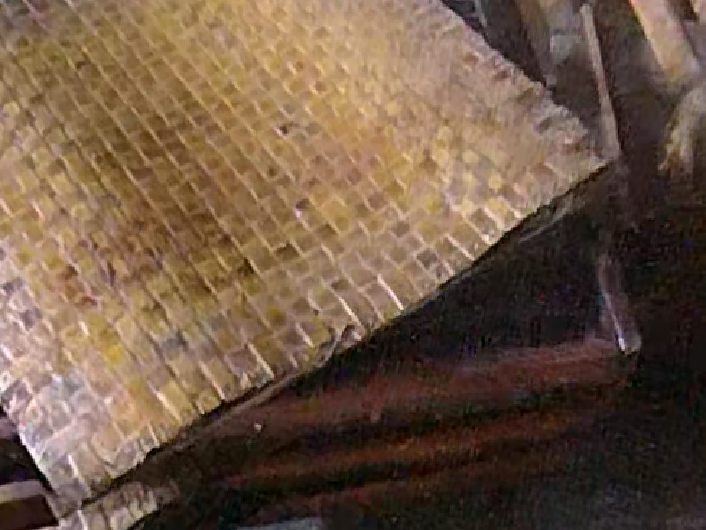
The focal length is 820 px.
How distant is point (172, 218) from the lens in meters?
0.649

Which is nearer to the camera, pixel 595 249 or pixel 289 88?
pixel 595 249

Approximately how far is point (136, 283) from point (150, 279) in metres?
0.011

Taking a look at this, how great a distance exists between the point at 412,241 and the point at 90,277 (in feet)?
0.807

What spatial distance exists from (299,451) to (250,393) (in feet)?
0.514

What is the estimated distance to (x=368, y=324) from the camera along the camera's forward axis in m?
0.622

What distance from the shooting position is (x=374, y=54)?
2.431 ft

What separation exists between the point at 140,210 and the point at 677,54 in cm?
89.0

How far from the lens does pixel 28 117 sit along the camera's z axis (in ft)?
2.284

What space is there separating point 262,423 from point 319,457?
0.118 metres

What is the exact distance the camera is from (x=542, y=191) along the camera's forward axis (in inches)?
26.00

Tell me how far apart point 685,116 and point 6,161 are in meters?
1.026

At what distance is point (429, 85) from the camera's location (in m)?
0.720

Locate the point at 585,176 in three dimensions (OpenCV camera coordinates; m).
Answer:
(0.189, -0.071, 0.664)

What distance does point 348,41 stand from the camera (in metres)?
0.752

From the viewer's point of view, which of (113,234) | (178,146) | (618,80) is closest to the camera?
(113,234)

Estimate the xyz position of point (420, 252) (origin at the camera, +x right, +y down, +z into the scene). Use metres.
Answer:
(0.054, -0.010, 0.650)

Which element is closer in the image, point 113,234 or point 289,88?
point 113,234

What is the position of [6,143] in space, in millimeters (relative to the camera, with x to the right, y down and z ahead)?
(-281, -98, 680)

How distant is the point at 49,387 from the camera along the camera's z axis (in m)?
0.569

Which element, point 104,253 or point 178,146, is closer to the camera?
point 104,253

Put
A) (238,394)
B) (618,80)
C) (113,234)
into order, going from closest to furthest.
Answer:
1. (238,394)
2. (113,234)
3. (618,80)

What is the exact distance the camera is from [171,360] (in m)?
0.570
